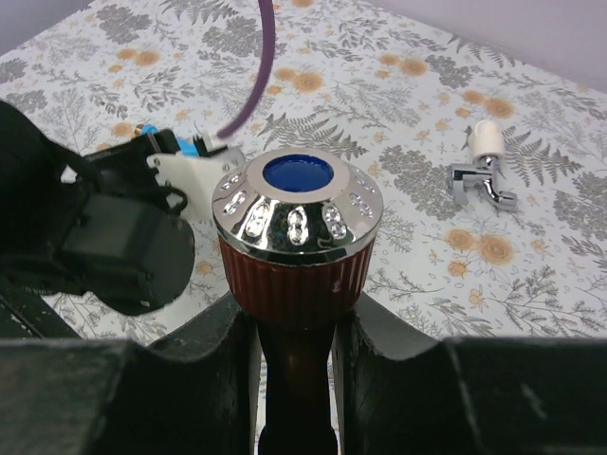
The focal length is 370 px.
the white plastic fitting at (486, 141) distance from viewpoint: 466 mm.
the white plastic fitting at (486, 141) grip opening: 42 mm.
